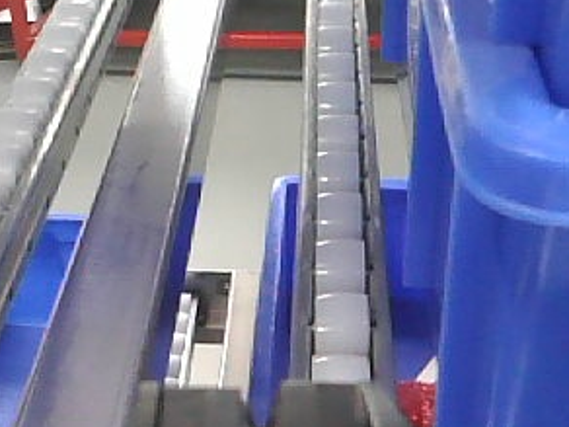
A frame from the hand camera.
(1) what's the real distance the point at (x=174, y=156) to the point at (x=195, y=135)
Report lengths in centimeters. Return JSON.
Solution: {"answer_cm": 3.7}
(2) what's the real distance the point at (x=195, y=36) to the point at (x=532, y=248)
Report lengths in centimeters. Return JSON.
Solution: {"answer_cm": 40.3}
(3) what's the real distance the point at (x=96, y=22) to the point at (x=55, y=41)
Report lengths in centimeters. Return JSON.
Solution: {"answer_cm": 4.1}
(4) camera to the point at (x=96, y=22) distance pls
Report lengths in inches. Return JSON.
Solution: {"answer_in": 25.1}
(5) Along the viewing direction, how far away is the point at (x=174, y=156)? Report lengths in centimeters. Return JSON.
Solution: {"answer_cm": 46.1}
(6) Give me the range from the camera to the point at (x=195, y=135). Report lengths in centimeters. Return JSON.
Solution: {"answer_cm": 49.5}
